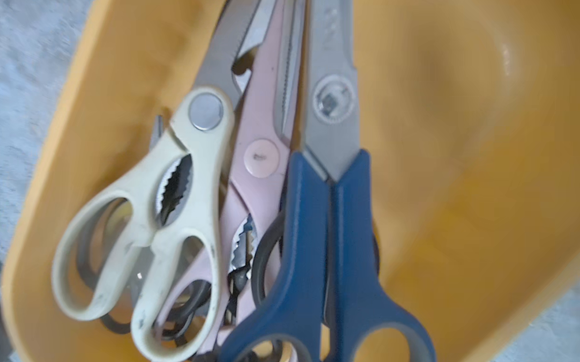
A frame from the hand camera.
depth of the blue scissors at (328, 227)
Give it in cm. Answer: 9.2 cm
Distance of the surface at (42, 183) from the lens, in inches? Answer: 4.1 in
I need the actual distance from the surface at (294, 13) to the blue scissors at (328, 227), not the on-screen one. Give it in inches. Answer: 3.4 in
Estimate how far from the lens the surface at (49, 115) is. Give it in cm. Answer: 17.1 cm
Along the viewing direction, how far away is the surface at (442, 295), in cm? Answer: 14.2 cm
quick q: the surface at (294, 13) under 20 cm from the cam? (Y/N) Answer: Y
